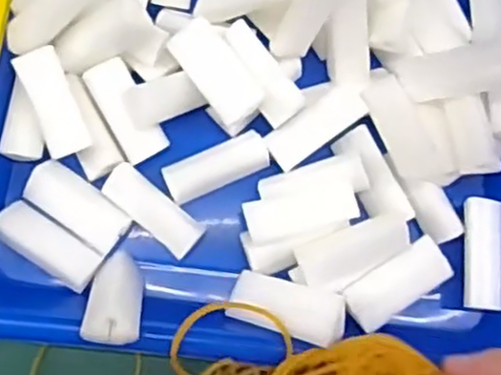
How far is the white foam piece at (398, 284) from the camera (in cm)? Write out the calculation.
Edge pixels: (351, 316), (442, 252)
Real size ≈ 4.5 cm
Size in pixels = √((442 - 351)² + (316 - 252)²) = 111 px
Focal length ≈ 690 px
Depth = focal length × real size / size in pixels = 690 × 4.5 / 111 = 28.0 cm
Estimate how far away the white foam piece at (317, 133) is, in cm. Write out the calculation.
Edge pixels: (271, 155), (362, 89)
Real size ≈ 4.9 cm
Size in pixels = √((362 - 271)² + (155 - 89)²) = 112 px
Depth = focal length × real size / size in pixels = 690 × 4.9 / 112 = 30.2 cm
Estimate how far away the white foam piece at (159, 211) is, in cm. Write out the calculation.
Edge pixels: (110, 172), (194, 246)
Real size ≈ 4.7 cm
Size in pixels = √((194 - 110)² + (246 - 172)²) = 112 px
Depth = focal length × real size / size in pixels = 690 × 4.7 / 112 = 29.0 cm
